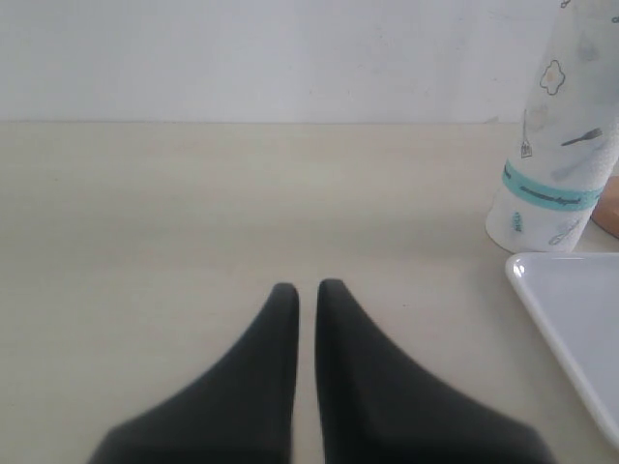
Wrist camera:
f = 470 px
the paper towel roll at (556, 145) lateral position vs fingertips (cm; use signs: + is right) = 19.2
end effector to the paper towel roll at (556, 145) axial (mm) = 268
